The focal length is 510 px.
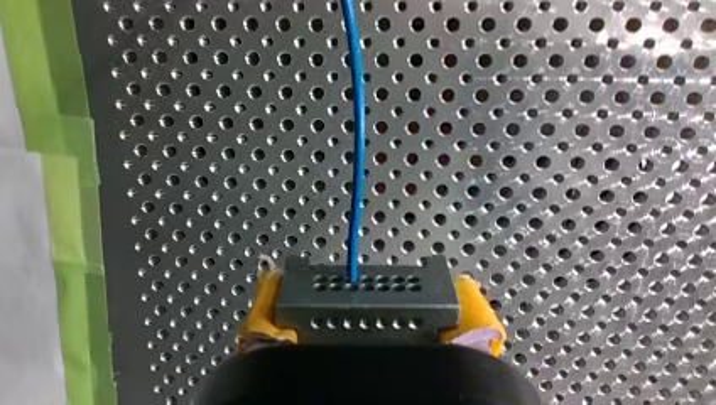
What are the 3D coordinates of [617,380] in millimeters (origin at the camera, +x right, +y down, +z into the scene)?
(179, 114, 355)

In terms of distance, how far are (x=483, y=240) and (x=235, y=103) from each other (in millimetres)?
183

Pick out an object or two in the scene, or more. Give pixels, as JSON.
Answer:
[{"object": "dark connector", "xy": [368, 297]}]

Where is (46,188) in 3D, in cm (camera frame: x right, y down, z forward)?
(-22.0, -2.0, 35.8)

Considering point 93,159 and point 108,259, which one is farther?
point 108,259

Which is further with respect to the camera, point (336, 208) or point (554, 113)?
point (336, 208)

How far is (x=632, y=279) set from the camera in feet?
1.08

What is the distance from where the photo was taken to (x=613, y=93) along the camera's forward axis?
298 millimetres

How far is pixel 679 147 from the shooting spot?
0.994 feet

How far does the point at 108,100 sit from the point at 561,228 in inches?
11.98

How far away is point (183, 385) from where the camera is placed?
0.40 meters

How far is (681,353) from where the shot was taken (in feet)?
1.12

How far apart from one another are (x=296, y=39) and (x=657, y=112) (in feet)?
0.71

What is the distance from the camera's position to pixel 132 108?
333mm

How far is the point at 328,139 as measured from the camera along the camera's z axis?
32.5 cm

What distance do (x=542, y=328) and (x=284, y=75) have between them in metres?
0.24

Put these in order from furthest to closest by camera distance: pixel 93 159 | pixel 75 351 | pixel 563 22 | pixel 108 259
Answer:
1. pixel 75 351
2. pixel 108 259
3. pixel 93 159
4. pixel 563 22

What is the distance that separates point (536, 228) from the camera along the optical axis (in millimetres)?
329
